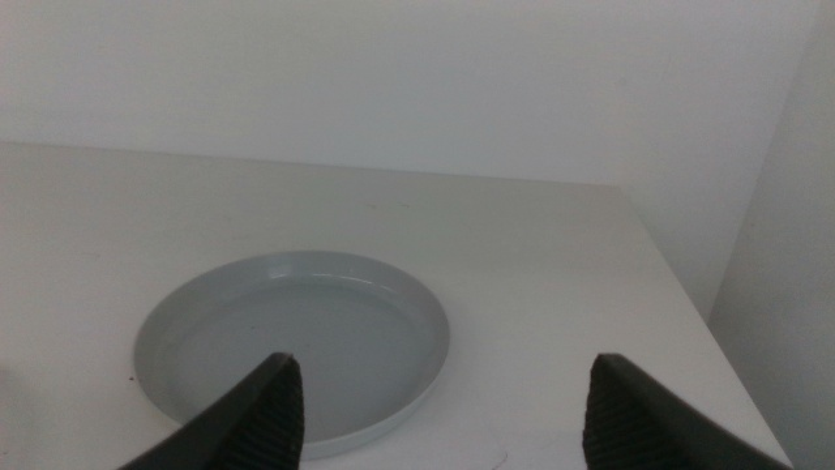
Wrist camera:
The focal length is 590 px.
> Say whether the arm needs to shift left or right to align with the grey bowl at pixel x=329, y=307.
Left, I think.
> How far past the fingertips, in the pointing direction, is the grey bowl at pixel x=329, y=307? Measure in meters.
0.28m more.
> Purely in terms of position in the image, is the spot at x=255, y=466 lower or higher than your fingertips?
In the image, the spot at x=255, y=466 appears lower than the fingertips.
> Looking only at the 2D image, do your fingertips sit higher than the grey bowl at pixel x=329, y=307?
No.
